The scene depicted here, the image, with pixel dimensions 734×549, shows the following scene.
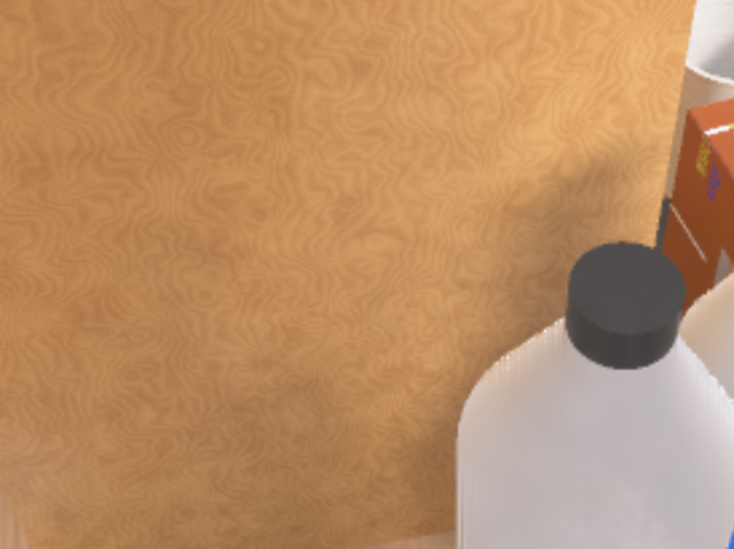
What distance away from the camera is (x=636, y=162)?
1.504 ft

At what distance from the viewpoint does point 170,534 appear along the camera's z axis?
0.604 meters

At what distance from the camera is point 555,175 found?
1.500 feet

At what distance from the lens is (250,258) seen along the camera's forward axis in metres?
0.466

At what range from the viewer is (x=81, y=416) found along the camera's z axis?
523 millimetres

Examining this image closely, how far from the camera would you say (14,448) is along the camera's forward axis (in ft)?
1.747
